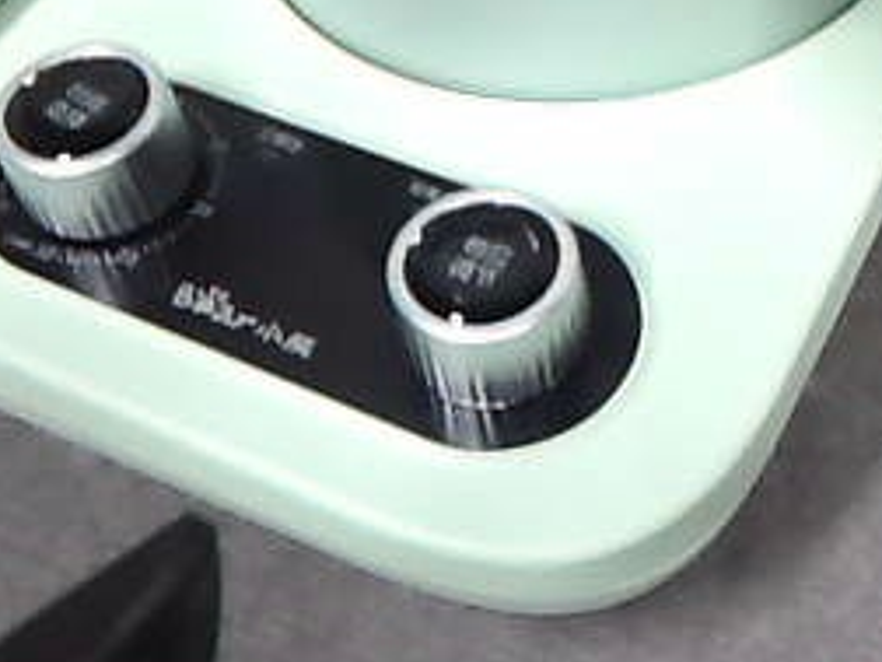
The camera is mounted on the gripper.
Input: If this picture were projected onto a screen, which side would the knob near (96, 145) be on for the audience in front: left or right?
Output: left
Input: If this photo were flipped top-to-bottom, on which side of centre would the knob be: left or right?
Output: left
